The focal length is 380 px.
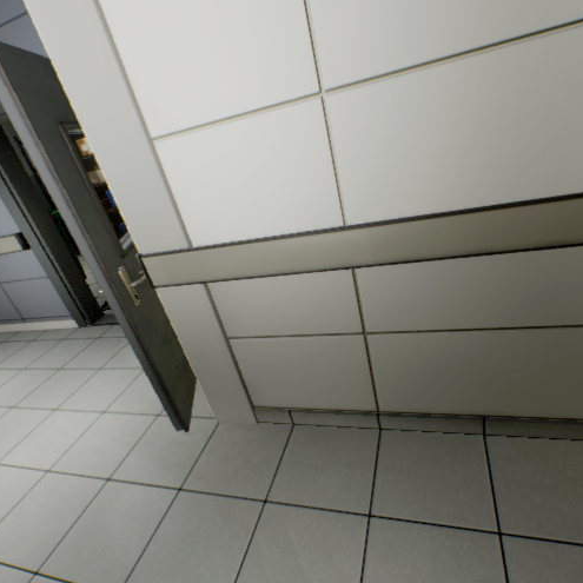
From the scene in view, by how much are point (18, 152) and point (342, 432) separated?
8.11 meters

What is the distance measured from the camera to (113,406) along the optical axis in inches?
109

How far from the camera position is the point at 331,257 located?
1.56 meters

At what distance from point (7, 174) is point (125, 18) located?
2.94 metres

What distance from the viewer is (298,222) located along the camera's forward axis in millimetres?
1584

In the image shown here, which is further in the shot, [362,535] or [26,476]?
[26,476]

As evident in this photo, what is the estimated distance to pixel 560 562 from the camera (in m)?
1.28

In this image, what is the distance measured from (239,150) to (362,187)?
50 cm

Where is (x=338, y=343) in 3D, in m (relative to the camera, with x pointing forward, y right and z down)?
(1.82, 0.23, 0.26)

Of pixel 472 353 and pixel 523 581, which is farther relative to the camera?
pixel 472 353

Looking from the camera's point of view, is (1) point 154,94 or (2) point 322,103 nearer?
(2) point 322,103

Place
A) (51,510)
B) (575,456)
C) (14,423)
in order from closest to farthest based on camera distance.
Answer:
(575,456) < (51,510) < (14,423)

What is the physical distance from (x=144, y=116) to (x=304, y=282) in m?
0.94

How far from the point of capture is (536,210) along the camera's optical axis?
1259mm

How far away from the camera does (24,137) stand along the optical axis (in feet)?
5.25

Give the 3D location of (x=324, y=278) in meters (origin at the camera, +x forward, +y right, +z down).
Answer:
(1.67, 0.15, -0.05)

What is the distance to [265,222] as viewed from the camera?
64.1 inches

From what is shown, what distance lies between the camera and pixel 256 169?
1530 millimetres

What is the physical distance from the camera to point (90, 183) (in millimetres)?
1911

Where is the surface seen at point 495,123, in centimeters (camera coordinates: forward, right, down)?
(123, 65, -53)

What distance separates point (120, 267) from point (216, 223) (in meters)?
0.64

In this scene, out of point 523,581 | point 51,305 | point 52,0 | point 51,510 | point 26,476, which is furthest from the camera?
point 51,305

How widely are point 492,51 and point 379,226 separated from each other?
2.00 feet
